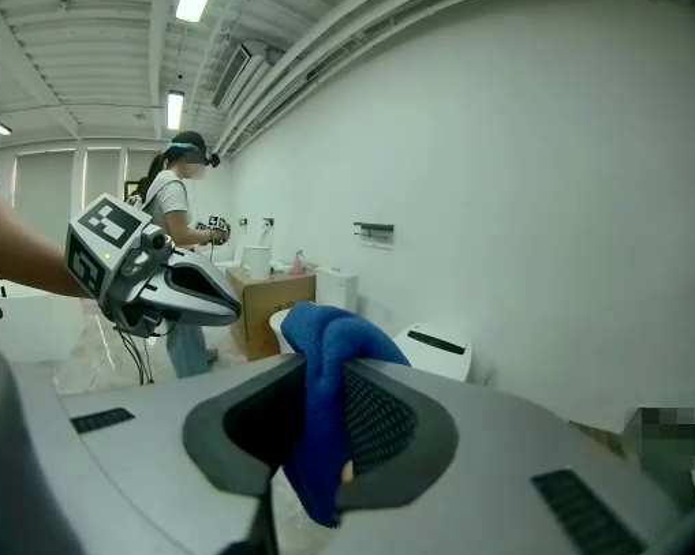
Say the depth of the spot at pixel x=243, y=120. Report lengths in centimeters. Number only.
231.7
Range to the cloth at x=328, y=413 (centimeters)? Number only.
9.5
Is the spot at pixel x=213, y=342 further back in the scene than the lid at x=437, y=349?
yep
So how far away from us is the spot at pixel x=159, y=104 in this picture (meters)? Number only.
1.678
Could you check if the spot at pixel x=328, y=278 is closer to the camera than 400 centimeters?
yep
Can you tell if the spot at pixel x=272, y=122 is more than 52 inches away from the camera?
yep
